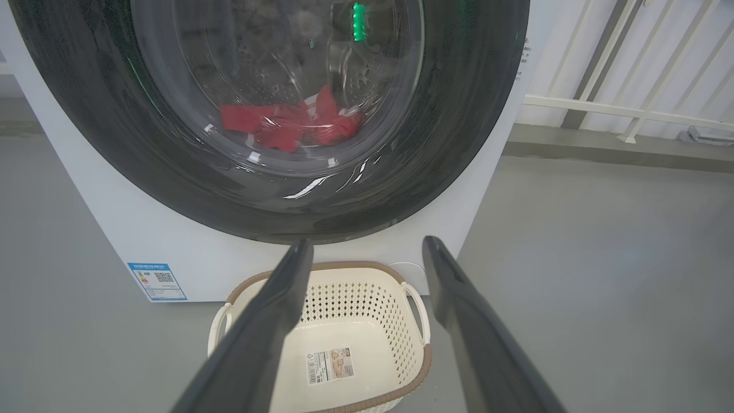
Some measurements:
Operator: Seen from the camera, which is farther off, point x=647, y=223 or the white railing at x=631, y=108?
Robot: The white railing at x=631, y=108 is the more distant one.
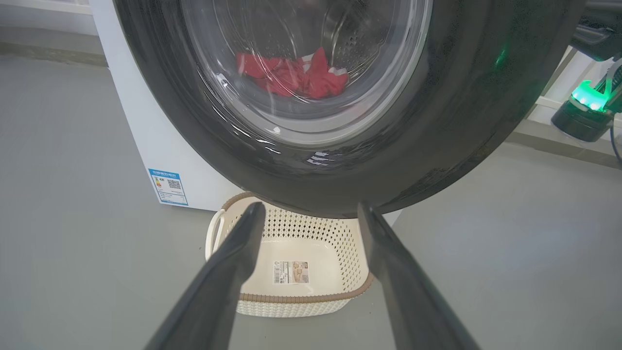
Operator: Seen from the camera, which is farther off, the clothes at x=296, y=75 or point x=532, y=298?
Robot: Point x=532, y=298 is the more distant one.
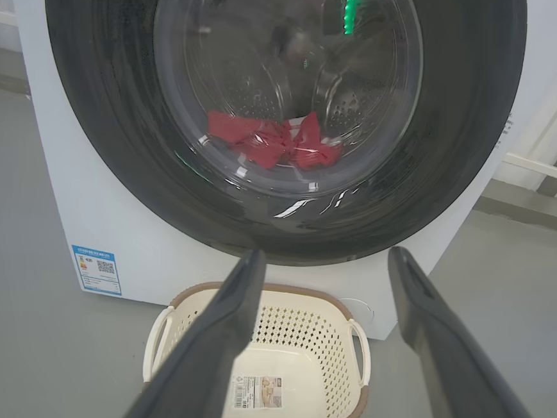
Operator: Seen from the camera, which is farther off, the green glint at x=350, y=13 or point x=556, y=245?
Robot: Point x=556, y=245 is the more distant one.
